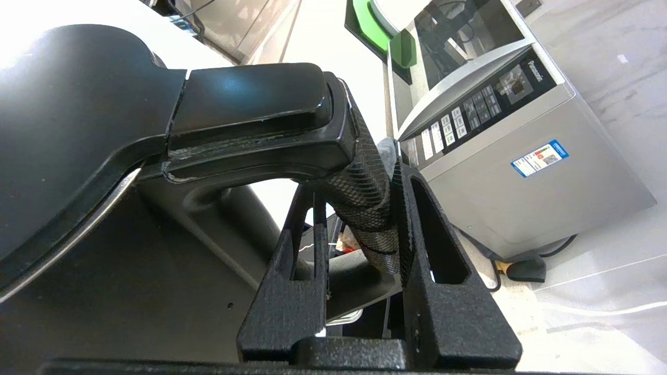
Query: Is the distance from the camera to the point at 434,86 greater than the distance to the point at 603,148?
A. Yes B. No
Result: A. Yes
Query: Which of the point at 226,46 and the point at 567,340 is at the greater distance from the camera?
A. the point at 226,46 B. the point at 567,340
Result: A. the point at 226,46
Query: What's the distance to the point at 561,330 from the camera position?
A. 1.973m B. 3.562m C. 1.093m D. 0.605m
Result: D. 0.605m
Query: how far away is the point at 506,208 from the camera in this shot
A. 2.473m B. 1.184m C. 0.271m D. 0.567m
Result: D. 0.567m
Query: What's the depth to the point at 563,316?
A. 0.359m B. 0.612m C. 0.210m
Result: B. 0.612m
